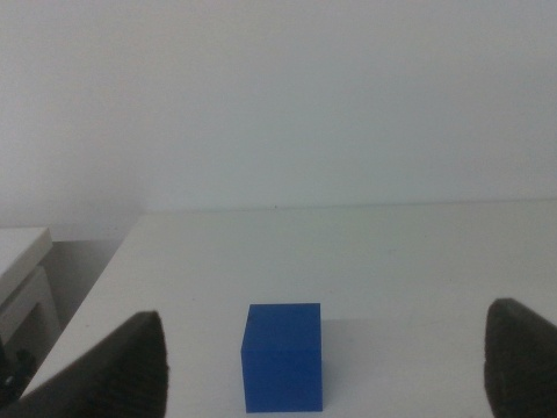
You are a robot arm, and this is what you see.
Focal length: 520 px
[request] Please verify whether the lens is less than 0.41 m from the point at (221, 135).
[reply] no
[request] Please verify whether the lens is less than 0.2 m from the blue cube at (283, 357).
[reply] no
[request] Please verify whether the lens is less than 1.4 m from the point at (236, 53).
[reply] yes
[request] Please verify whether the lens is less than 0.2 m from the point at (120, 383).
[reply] yes
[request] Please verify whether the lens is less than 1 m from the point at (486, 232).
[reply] yes
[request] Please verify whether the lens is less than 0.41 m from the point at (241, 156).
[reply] no
